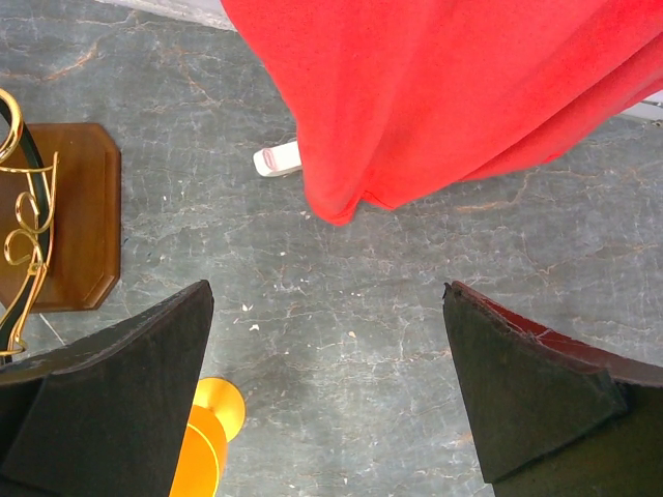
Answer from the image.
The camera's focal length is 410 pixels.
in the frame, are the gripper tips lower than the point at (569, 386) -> no
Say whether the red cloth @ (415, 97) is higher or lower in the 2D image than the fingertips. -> higher
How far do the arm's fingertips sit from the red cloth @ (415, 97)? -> 178 mm
